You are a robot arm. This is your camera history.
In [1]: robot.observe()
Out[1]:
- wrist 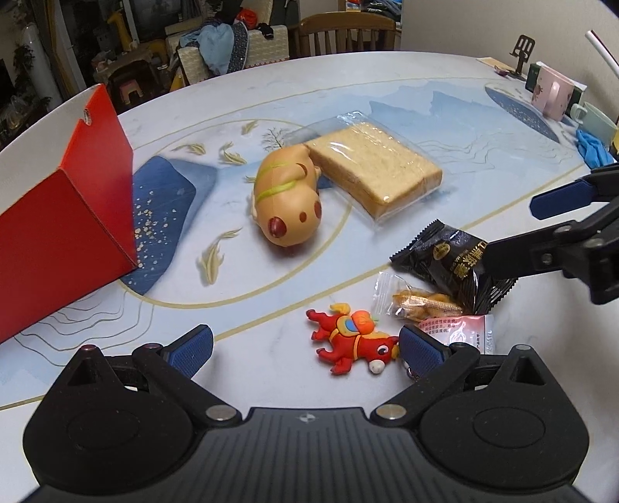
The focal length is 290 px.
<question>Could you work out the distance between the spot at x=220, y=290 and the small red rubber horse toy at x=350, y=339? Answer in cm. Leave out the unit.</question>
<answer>9.3</answer>
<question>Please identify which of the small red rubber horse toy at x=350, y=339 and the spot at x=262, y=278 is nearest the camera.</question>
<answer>small red rubber horse toy at x=350, y=339</answer>
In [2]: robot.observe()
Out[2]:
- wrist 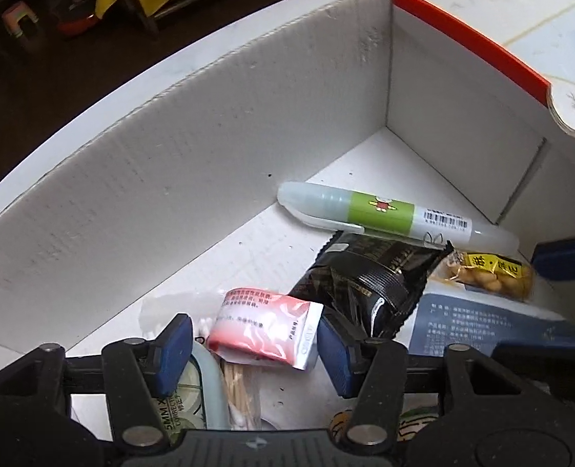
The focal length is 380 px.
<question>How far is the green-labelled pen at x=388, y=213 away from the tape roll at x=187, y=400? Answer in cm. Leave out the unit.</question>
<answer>13.7</answer>
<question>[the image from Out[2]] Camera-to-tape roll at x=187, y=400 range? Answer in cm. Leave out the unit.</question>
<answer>14.0</answer>
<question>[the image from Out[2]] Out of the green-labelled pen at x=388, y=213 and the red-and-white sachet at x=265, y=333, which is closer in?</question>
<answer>red-and-white sachet</answer>
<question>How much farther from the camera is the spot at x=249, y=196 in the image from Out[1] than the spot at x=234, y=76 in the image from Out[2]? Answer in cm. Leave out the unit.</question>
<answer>9.0</answer>
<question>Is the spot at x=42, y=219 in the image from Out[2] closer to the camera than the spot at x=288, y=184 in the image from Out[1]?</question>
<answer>yep</answer>
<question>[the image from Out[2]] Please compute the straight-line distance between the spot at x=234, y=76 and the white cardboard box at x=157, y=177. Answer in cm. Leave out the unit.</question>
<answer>5.6</answer>
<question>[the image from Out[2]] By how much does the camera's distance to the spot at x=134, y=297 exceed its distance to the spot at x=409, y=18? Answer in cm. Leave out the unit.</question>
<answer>4.8</answer>
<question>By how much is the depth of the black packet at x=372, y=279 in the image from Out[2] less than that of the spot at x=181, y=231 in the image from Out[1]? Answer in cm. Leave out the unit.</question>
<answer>6.2</answer>
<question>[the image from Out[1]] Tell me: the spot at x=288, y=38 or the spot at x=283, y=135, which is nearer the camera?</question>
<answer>spot at x=283, y=135</answer>
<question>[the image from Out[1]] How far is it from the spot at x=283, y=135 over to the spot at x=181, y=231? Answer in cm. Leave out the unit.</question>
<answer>15.3</answer>
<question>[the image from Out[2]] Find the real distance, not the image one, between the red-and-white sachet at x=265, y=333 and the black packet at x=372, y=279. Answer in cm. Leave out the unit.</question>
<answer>5.1</answer>
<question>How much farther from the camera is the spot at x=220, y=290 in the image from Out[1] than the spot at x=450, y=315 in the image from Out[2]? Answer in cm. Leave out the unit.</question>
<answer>3.0</answer>
